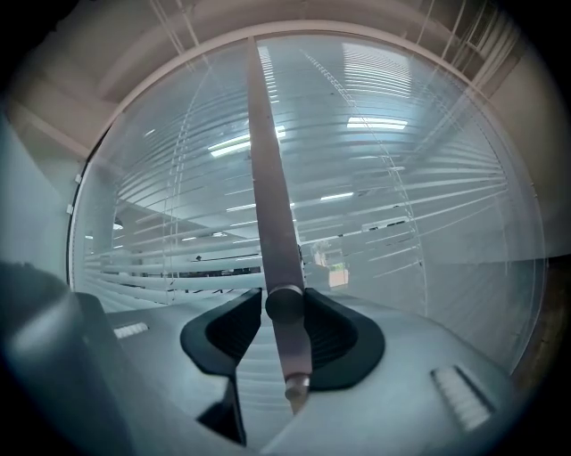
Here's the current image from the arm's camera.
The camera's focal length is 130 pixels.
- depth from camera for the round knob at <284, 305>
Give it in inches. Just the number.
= 3.7
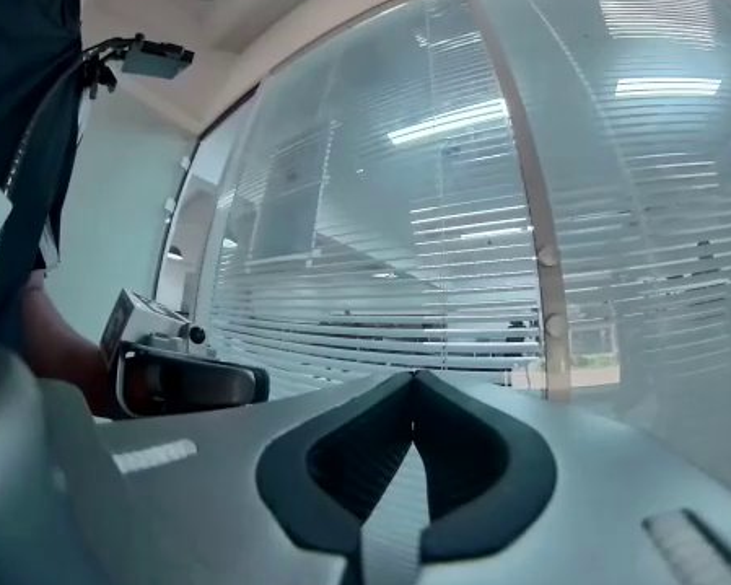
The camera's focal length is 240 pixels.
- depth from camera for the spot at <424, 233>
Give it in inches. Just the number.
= 19.3
